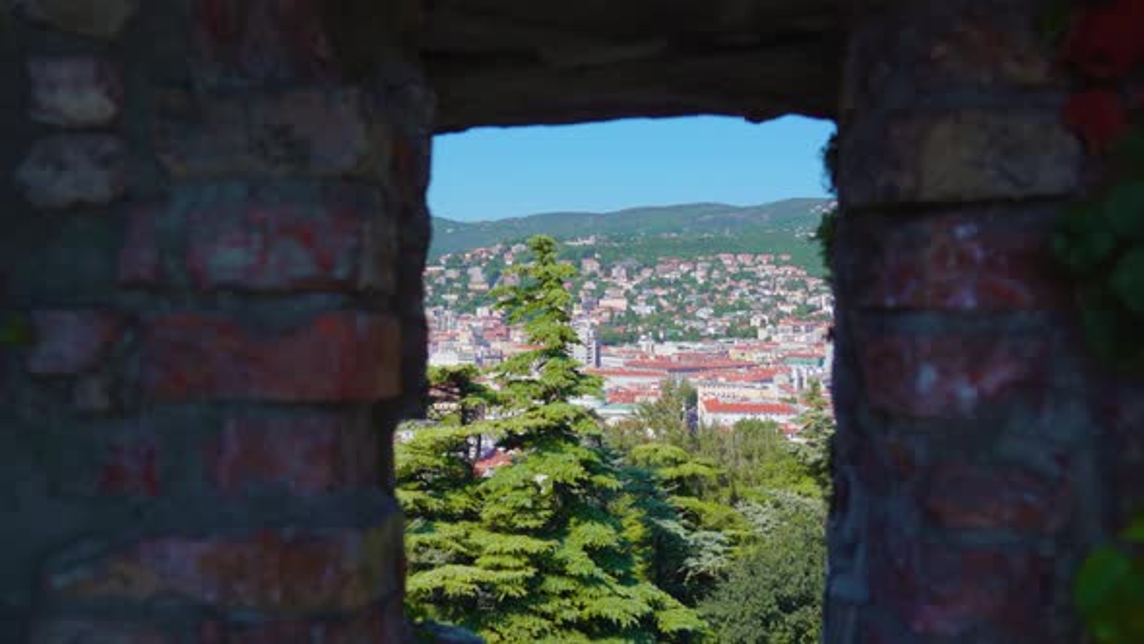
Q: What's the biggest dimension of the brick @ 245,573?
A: 240 mm.
